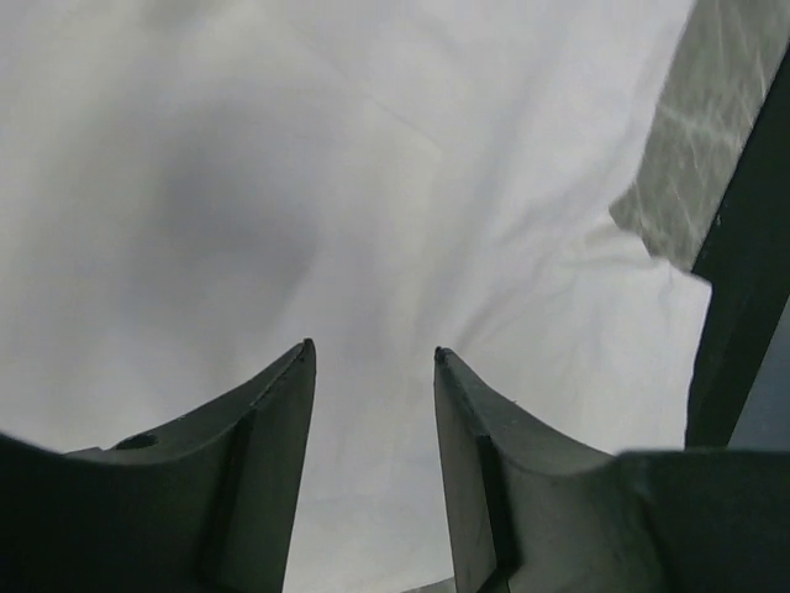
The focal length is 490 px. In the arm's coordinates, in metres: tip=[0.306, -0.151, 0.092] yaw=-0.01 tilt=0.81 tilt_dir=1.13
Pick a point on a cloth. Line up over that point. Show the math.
Cloth: pixel (383, 179)
Spot straight below the gripper: (309, 311)
Offset right in the picture: about 0.036 m
Offset up in the picture: about 0.061 m
Picture right, in the arm's axes = (cos(yaw), sin(yaw)) = (cos(-0.01), sin(-0.01)) = (1.000, -0.010)
Picture up, in the arm's axes = (-sin(yaw), cos(yaw)) = (0.010, 1.000)
Move = offset right * picture right + offset up * picture up = 0.036 * (1.000, -0.010) + 0.061 * (0.010, 1.000) = (0.037, 0.061) m
Target = tip + move = (0.306, -0.151) + (0.037, 0.061) = (0.343, -0.090) m
Length of the move = sqrt(0.037^2 + 0.061^2) = 0.071 m
Lined up to begin with (within 0.02 m)? 0.071 >= 0.02, so no
